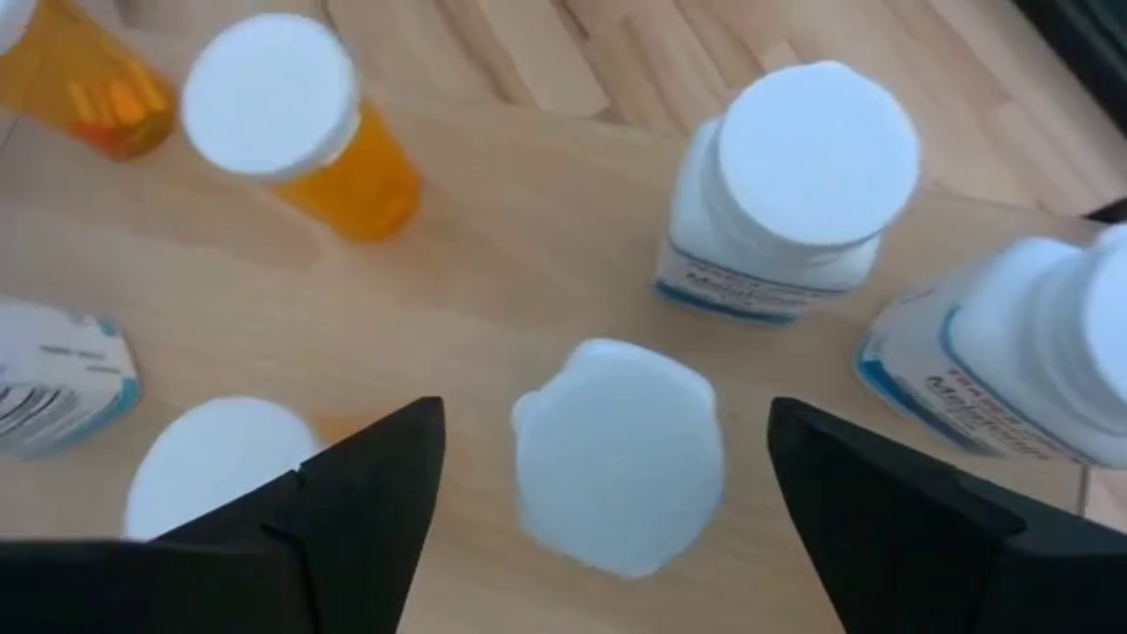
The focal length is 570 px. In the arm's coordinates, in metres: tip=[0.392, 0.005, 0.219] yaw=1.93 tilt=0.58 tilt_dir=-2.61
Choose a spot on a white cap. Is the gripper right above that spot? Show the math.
White cap: at (615, 453)
Spot straight below the gripper: (614, 416)
Gap right in the image ~ 0.000 m
Gap up in the image ~ -0.006 m
Image right, in the arm's axes = (cos(yaw), sin(yaw)) = (cos(1.93), sin(1.93)) = (-0.352, 0.936)
Image up, in the arm's axes = (-sin(yaw), cos(yaw)) = (-0.936, -0.352)
Move = gap right * image right + gap up * image up = 0.000 * (-0.352, 0.936) + (-0.006) * (-0.936, -0.352) = (0.006, 0.002) m
New position = tip + move = (0.392, 0.005) + (0.006, 0.002) = (0.398, 0.007) m
Distance to move = sqrt(0.006**2 + 0.002**2) = 0.006 m
Lined up (within 0.02 m)? 0.006 < 0.02, so yes
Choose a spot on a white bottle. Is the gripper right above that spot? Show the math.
White bottle: at (51, 368)
Spot straight below the gripper: (614, 416)
Gap right in the image ~ -0.170 m
Gap up in the image ~ 0.016 m
Image right, in the arm's axes = (cos(yaw), sin(yaw)) = (cos(1.93), sin(1.93)) = (-0.352, 0.936)
Image up, in the arm's axes = (-sin(yaw), cos(yaw)) = (-0.936, -0.352)
Move = gap right * image right + gap up * image up = -0.170 * (-0.352, 0.936) + 0.016 * (-0.936, -0.352) = (0.045, -0.165) m
New position = tip + move = (0.392, 0.005) + (0.045, -0.165) = (0.437, -0.160) m
Distance to move = sqrt(0.045**2 + (-0.165)**2) = 0.171 m
Lined up (within 0.02 m)? 0.171 >= 0.02, so no
